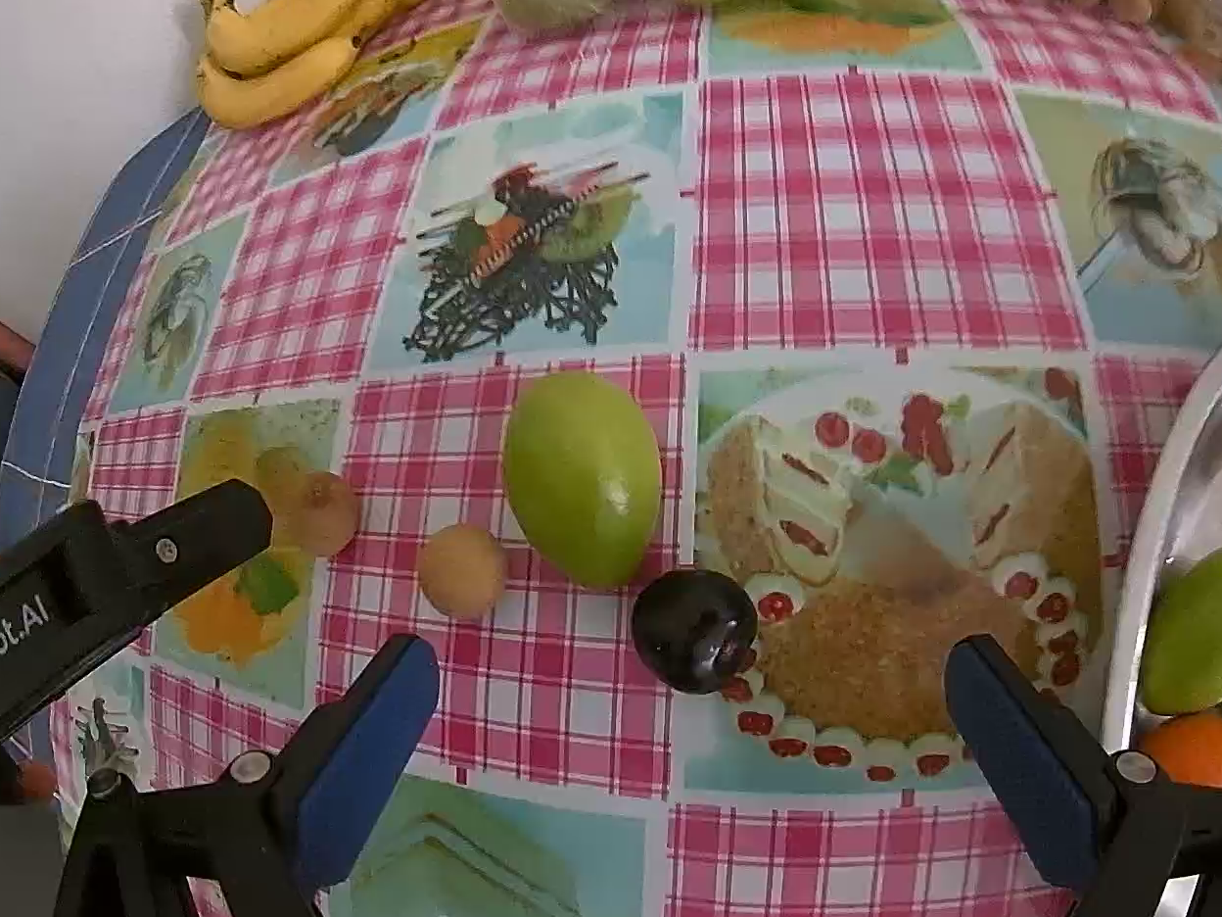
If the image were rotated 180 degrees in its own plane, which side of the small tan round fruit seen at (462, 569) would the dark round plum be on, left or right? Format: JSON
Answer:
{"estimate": "left"}
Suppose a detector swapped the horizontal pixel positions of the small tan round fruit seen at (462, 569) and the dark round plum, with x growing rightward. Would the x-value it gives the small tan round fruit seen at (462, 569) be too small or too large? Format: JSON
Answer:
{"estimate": "too large"}
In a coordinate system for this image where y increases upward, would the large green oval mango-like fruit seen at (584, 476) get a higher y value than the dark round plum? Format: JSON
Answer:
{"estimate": "yes"}
